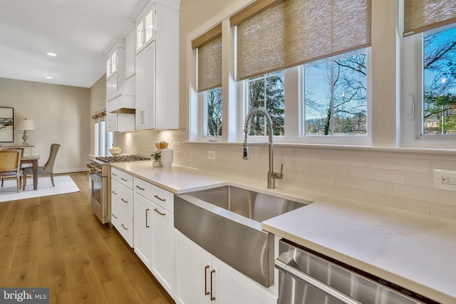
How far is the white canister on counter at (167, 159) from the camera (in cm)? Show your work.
Edge pixels: (166, 148), (166, 167)
Physical size ~ 21.9 cm
Size in the image = 167 - 148 = 19 px
Focal length ~ 230 px
Distance = focal length * physical size / size in the image = 230 * 21.9 / 19 = 265.1 cm
